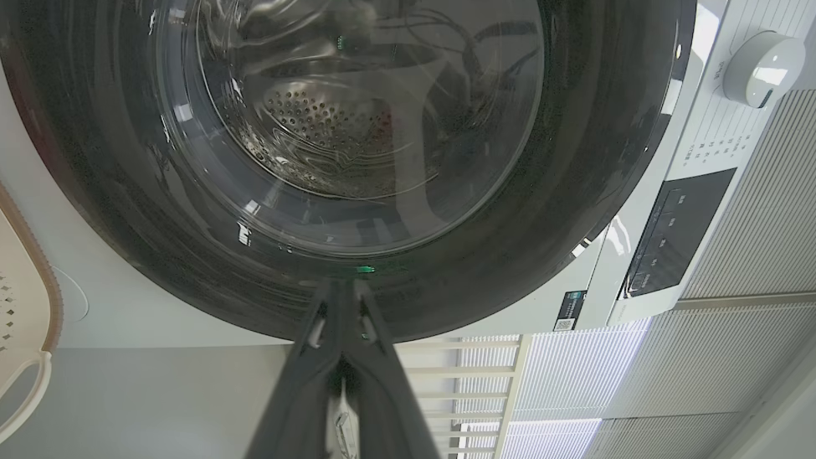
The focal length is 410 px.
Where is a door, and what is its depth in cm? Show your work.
Pixel: (96, 179)
Opposite edges: (28, 134), (655, 134)
Apparent size = 655 - 28 = 627 px
Physical size ~ 51.9 cm
Distance = focal length * physical size / apparent size = 410 * 51.9 / 627 = 33.9 cm
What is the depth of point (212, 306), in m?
0.431
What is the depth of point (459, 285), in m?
0.404
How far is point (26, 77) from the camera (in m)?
0.329
